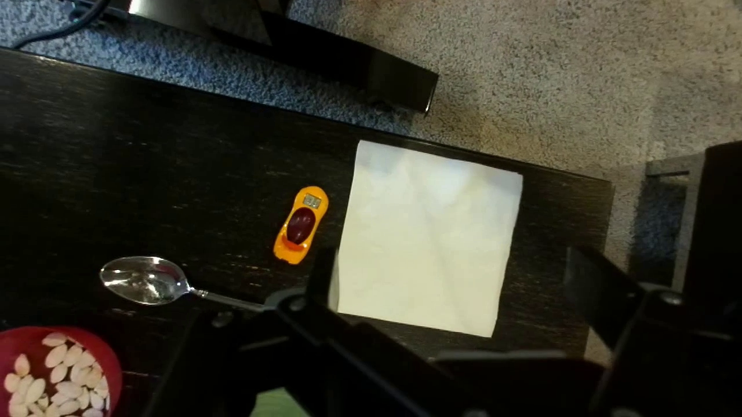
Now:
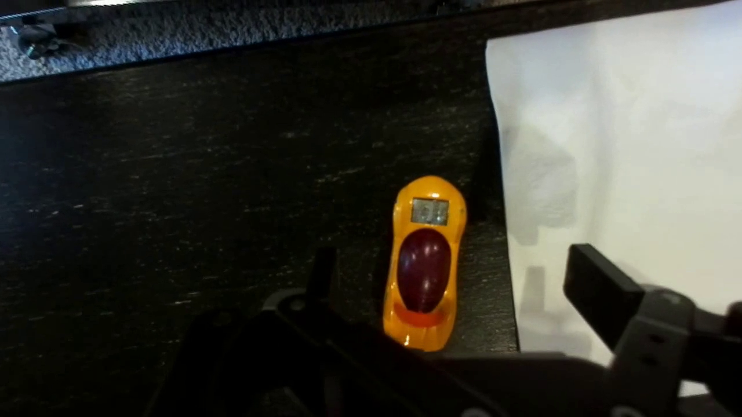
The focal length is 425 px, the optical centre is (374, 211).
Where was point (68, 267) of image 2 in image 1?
[124, 171]
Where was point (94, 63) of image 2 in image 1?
[119, 47]
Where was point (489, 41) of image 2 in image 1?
[361, 140]
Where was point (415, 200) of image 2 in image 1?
[307, 194]
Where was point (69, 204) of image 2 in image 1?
[139, 141]
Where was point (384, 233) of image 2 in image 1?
[289, 205]
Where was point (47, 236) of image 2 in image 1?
[120, 152]
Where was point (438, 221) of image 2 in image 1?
[314, 206]
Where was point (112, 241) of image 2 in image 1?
[153, 166]
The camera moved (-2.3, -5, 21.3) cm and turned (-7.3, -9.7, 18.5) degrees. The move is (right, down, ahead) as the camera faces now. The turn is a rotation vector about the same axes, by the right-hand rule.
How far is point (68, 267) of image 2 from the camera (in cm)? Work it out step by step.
In image 1: (124, 171)
Lens distortion: small
With the camera's turn undone = (124, 171) rotated by (7.3, 9.7, -18.5) degrees = (202, 187)
Shift in x = 202 - 68 = 134 px
Pixels from centre = 202 - 374 = -172 px
Depth = (focal length * move right - pixels from centre * move ahead) / shift = (425 * (-2.3) - (-172) * 21.3) / 134 = (-977.5 - (-3663.6)) / 134 = 2686.1 / 134 = 20.0 cm
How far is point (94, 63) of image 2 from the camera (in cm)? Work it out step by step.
In image 1: (119, 47)
Lens distortion: small
With the camera's turn undone = (119, 47) rotated by (7.3, 9.7, -18.5) degrees = (155, 77)
Shift in x = 155 - 94 = 61 px
Pixels from centre = 155 - 374 = -219 px
Depth = (focal length * move right - pixels from centre * move ahead) / shift = (425 * (-2.3) - (-219) * 21.3) / 61 = (-977.5 - (-4664.7)) / 61 = 3687.2 / 61 = 60.4 cm
